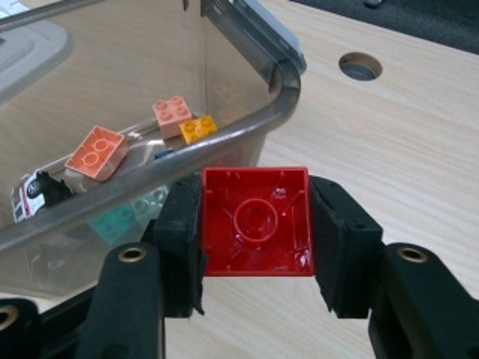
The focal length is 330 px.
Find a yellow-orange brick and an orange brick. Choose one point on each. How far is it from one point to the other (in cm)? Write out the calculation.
Yellow-orange brick: at (198, 126), depth ≈ 30.4 cm
Orange brick: at (98, 150), depth ≈ 28.7 cm
Difference across the image ≈ 9.0 cm
Depth difference = 30.4 - 28.7 = 1.7 cm
Straight-line distance = √(difference across the image² + depth difference²) = √(9.0² + 1.7²) = 9.2 cm
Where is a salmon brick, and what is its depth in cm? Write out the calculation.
Pixel: (171, 114)
Edge pixels: (158, 121), (189, 111)
Size in the image = √((189 - 158)² + (121 - 111)²) = 33 px
Real size ≈ 3.1 cm
Distance = focal length × real size / size in the image = 330 × 3.1 / 33 = 31.0 cm
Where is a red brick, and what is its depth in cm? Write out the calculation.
Pixel: (256, 223)
Edge pixels: (257, 168), (257, 275)
Size in the image = 275 - 168 = 107 px
Real size ≈ 3.2 cm
Distance = focal length × real size / size in the image = 330 × 3.2 / 107 = 9.9 cm
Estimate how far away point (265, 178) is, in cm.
10.3
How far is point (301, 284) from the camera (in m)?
0.251
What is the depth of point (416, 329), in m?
0.053
